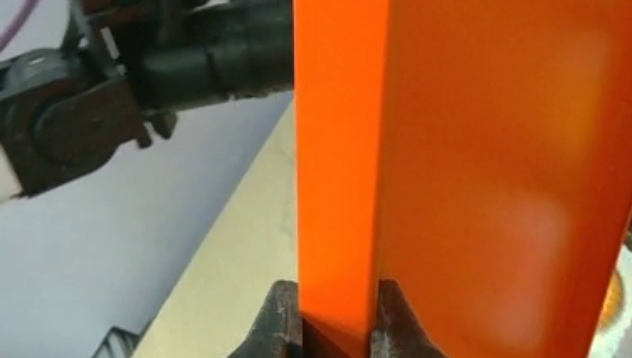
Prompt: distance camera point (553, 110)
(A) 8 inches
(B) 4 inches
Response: A

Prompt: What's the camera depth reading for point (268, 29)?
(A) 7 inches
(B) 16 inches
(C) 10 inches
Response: B

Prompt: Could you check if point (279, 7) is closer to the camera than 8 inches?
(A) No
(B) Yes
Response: A

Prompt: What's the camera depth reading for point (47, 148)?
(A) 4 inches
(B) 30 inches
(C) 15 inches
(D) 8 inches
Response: C

